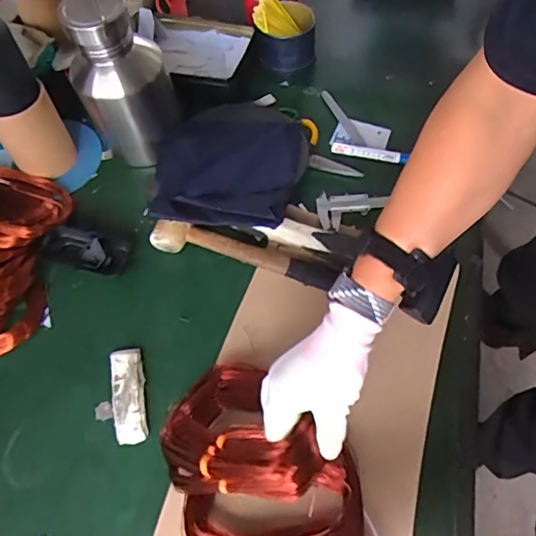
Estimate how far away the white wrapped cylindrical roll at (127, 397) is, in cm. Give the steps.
Edge pixels: (126, 349), (132, 446)
Actual size ~ 11.0 cm
Size in the image = sqrt((132 - 126)**2 + (446 - 349)**2) = 97 px
Focal length ~ 520 px
Depth = focal length * actual size / size in the image = 520 * 11.0 / 97 = 59.0 cm
